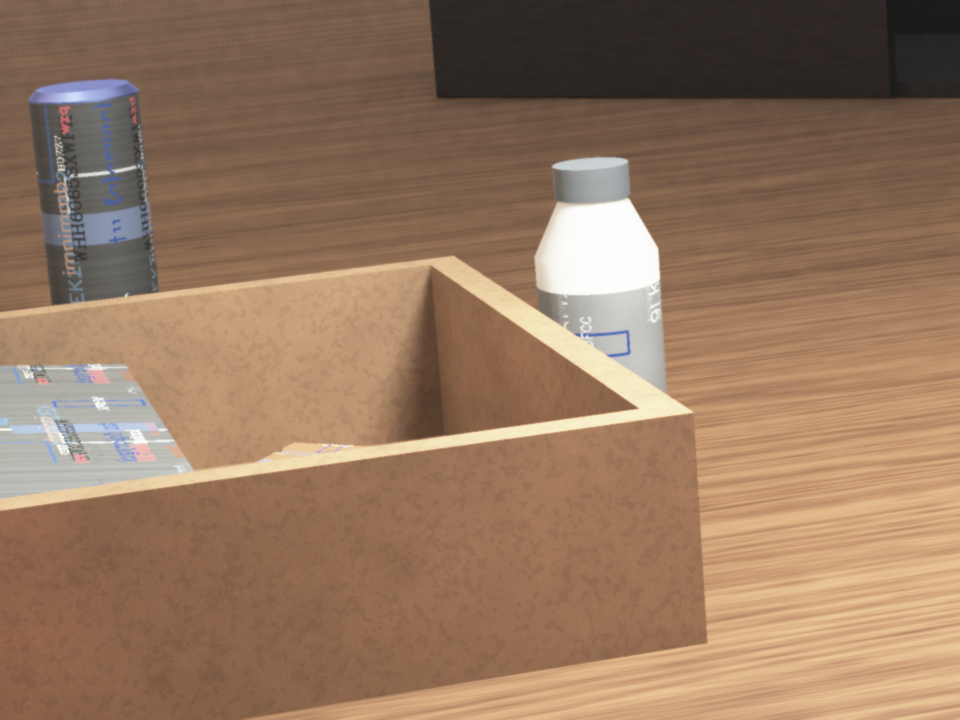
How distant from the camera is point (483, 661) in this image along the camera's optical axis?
816 mm

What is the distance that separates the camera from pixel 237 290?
1.068m

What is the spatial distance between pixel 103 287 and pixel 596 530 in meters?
0.524

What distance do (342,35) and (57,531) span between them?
202.7cm

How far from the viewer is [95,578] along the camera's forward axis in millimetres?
779

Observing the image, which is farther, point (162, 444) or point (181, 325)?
point (181, 325)

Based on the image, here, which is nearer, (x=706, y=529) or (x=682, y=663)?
(x=682, y=663)

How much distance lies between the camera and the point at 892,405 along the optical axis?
1105 mm

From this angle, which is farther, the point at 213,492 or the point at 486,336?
the point at 486,336

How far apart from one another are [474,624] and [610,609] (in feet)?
0.143

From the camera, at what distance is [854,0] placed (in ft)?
6.485

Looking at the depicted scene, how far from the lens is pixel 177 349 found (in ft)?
3.498

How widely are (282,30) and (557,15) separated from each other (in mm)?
807

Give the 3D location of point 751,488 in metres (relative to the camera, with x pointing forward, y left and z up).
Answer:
(1.001, -0.102, -0.048)

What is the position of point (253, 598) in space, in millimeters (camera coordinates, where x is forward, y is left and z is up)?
(793, 68, -71)

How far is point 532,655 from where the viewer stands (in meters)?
0.820

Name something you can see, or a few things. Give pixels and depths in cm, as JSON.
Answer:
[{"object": "can", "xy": [93, 191], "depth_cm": 127.5}]

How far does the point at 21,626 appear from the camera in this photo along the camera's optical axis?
2.548ft
